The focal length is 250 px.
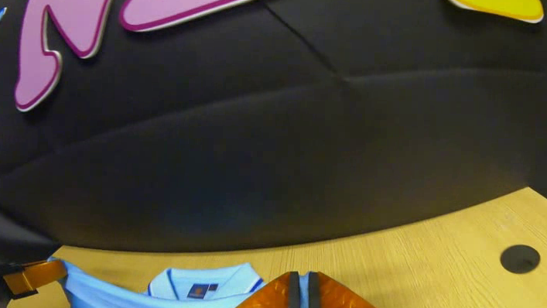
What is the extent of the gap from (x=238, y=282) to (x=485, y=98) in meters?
0.391

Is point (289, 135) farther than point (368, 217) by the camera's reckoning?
No

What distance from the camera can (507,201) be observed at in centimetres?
24.9

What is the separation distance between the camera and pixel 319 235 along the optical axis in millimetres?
315

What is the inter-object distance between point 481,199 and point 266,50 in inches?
14.52

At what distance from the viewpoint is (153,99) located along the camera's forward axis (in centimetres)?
20.5

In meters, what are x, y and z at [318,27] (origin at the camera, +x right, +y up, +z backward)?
(0.033, 0.117, -0.176)

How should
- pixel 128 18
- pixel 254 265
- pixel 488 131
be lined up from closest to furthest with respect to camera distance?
pixel 128 18 < pixel 488 131 < pixel 254 265

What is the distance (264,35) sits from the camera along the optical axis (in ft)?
0.590

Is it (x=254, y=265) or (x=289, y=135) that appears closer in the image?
(x=289, y=135)

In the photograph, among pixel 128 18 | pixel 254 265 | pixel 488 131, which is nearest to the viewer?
pixel 128 18

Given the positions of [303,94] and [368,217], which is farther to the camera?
[368,217]

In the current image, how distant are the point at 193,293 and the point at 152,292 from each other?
6.9 cm

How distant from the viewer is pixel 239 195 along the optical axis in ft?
0.885

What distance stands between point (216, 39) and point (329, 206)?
0.759 feet

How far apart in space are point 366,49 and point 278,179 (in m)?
0.166

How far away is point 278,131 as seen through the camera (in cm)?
22.3

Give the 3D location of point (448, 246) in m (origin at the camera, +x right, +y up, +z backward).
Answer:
(0.215, -0.130, -0.232)

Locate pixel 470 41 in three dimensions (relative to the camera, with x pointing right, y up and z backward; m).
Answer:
(0.190, 0.133, -0.165)

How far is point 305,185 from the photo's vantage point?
25.9 cm

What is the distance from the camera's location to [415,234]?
279 mm

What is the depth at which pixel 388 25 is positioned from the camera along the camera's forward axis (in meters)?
0.170

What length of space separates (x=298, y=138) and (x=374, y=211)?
15.2cm
